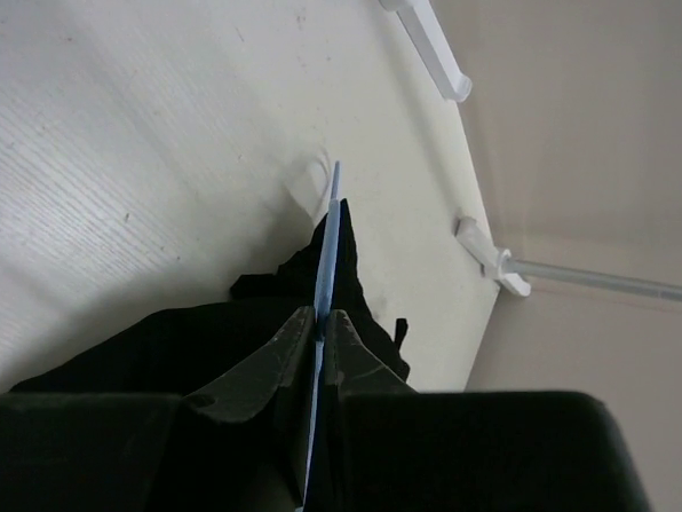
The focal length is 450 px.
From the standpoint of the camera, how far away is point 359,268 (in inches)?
18.33

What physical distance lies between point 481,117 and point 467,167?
0.073 m

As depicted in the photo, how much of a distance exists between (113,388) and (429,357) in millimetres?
494

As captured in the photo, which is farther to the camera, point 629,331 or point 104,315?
point 629,331

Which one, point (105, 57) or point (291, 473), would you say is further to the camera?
point (105, 57)

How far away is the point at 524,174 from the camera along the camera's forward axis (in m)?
0.682

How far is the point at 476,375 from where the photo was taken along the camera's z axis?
0.851 m

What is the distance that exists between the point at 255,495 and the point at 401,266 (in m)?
0.486

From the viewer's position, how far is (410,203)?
53.5cm

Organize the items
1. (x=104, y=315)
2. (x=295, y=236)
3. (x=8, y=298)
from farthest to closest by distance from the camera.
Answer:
1. (x=295, y=236)
2. (x=104, y=315)
3. (x=8, y=298)

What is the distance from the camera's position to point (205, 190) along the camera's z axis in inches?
11.80

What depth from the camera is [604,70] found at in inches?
19.95

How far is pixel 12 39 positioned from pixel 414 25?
37.5 cm

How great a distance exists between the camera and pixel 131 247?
263mm

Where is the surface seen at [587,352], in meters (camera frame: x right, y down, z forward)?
(0.447, 0.174, 0.796)

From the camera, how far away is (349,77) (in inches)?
16.12

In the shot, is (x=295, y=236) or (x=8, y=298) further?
(x=295, y=236)

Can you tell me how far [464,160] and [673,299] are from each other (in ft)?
1.155

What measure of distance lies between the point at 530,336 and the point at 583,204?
297 millimetres

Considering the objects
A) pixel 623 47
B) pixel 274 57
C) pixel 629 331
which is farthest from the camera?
pixel 629 331

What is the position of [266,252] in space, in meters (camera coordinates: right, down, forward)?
(-0.059, -0.002, 0.352)

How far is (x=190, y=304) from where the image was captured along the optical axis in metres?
0.301

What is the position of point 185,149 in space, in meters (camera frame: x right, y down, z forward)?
(-0.098, -0.067, 0.285)
